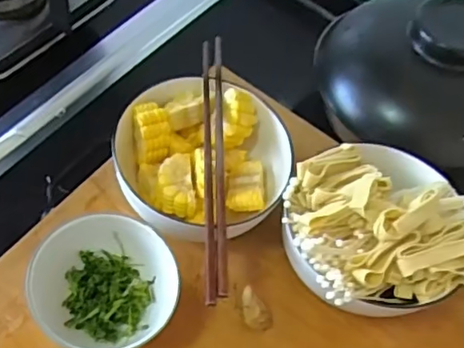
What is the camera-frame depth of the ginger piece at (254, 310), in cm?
47.6
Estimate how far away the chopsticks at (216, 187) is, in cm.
45.5
